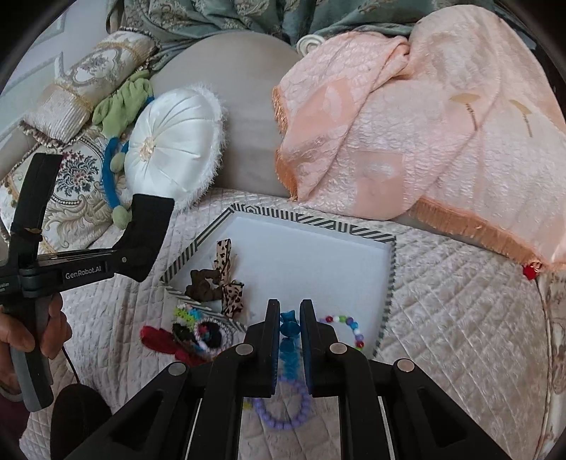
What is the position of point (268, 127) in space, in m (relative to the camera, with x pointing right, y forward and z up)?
(-0.039, 0.464, 0.298)

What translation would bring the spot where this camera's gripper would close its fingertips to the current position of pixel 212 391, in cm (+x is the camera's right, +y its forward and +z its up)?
(-2.2, -7.7, -0.5)

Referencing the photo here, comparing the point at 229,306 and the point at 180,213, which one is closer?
the point at 229,306

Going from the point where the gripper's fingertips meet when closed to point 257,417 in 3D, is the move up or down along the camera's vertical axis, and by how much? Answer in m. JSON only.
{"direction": "down", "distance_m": 0.148}

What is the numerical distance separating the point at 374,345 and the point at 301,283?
0.143 m

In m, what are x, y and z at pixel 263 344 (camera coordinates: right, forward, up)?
(-0.008, 0.081, -0.037)

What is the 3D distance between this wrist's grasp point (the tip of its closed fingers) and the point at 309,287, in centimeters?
19.3

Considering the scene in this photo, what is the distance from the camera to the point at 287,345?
0.398ft

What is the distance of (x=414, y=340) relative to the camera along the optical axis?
238mm

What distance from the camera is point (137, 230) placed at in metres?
0.202

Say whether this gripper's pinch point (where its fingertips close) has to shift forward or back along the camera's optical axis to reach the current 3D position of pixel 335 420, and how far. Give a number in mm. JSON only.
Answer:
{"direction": "forward", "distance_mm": 52}

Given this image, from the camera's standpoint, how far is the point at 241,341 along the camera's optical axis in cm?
26.5

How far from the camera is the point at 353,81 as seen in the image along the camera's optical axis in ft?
1.021

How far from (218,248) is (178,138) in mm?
316

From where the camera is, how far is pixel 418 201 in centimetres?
35.2

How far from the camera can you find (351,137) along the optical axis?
1.220 ft

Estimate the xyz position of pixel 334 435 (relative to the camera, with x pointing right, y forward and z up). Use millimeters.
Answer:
(54, 168, -197)

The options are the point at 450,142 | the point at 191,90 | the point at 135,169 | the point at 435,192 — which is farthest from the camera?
the point at 135,169

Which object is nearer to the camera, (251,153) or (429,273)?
(429,273)

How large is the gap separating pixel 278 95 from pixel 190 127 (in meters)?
0.219

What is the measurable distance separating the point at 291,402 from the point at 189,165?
0.500 meters

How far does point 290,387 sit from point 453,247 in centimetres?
39.8

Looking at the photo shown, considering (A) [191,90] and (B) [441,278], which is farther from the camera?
(A) [191,90]

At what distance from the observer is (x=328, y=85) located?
1.075 ft

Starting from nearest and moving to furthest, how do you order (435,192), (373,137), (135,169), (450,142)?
(450,142), (435,192), (373,137), (135,169)

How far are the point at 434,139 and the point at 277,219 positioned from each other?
0.339 m

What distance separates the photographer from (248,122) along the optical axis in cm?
47.4
